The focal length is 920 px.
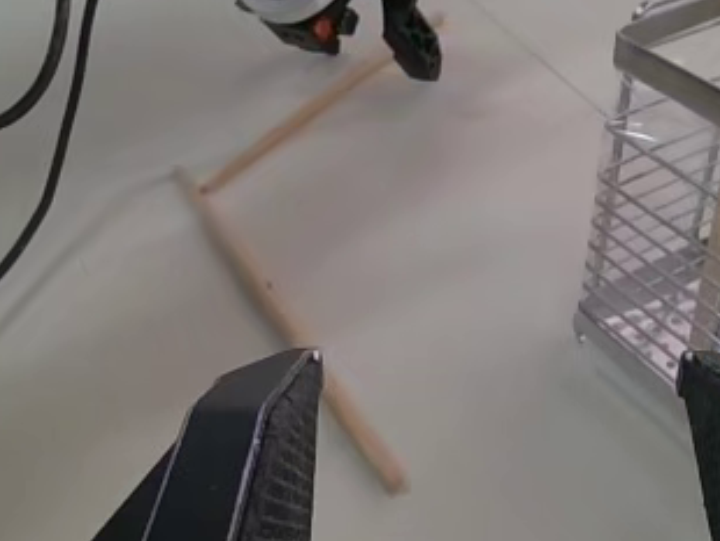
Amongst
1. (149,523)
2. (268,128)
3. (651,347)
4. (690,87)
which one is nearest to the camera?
(149,523)

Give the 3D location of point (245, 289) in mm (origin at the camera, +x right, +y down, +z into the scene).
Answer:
(-51, 9, 404)

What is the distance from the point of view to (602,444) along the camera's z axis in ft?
1.087

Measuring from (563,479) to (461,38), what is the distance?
0.343 meters

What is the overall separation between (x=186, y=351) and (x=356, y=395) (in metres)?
0.074

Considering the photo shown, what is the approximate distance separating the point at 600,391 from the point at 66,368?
0.213 m

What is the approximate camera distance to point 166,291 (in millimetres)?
404

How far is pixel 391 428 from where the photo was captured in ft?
1.119

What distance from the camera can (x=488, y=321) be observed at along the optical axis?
0.383 metres

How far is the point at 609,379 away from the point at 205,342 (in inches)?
6.43

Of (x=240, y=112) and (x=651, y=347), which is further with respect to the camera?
(x=240, y=112)

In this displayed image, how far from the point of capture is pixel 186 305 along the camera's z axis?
1.301 ft

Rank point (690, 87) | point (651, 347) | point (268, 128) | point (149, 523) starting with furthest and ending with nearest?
1. point (268, 128)
2. point (651, 347)
3. point (690, 87)
4. point (149, 523)

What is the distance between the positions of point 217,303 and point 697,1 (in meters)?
0.222

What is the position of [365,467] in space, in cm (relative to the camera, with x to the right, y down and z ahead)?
(0.2, 7.1, 32.7)

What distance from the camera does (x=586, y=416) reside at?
34.2 centimetres

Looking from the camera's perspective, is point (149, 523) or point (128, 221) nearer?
point (149, 523)

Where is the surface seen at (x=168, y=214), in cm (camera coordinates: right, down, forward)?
(-9.3, -2.7, 44.7)

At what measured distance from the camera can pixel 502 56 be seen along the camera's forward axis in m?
0.563

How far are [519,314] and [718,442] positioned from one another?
0.972 feet

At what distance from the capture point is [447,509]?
0.312 m

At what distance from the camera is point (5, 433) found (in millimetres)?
346
